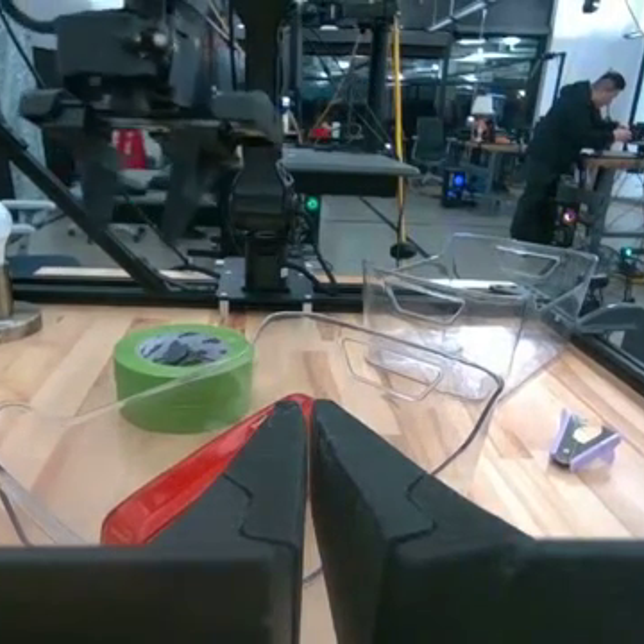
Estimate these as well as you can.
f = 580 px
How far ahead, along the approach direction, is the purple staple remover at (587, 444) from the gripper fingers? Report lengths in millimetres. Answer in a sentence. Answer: The gripper's remaining advance to be level with the purple staple remover at (587, 444) is 288 mm.
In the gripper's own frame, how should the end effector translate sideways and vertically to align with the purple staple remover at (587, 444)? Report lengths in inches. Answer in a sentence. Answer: Aligning the claw with the purple staple remover at (587, 444) in the end effector's frame takes 9.7 in to the right and 7.3 in down.
